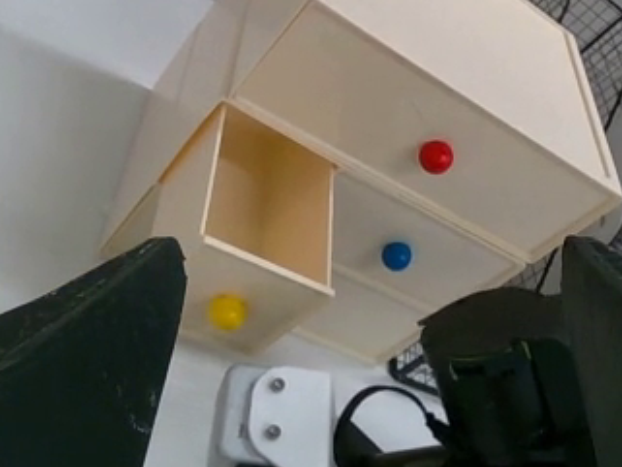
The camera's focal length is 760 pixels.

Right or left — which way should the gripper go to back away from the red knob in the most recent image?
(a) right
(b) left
b
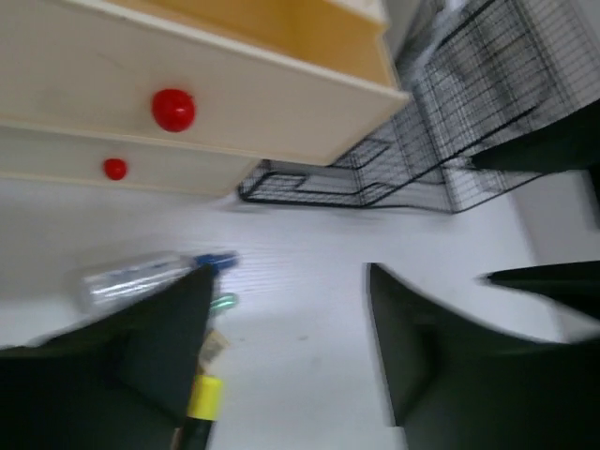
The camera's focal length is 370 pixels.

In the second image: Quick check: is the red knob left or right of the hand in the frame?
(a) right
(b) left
b
